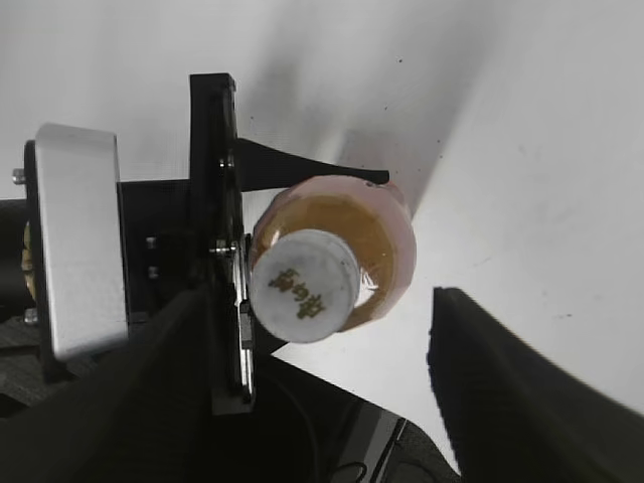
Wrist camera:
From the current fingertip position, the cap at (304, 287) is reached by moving 0.4cm to the left, 0.9cm up and 0.3cm forward.
